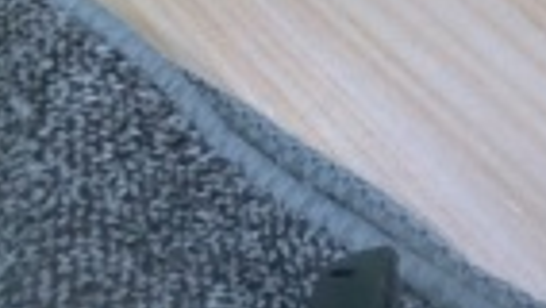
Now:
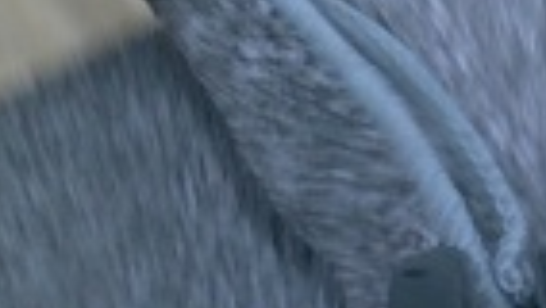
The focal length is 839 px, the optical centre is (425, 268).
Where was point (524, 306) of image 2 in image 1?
moved
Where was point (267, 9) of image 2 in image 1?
moved
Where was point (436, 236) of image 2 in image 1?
moved
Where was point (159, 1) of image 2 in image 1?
moved
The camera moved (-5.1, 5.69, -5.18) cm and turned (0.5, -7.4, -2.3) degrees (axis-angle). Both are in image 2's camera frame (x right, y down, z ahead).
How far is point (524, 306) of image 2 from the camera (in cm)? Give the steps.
Match in image 1: it moved, so can't triangulate
Estimated depth ≈ 9.7 cm
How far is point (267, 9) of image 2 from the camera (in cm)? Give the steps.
Match in image 1: it moved, so can't triangulate
Estimated depth ≈ 14.2 cm
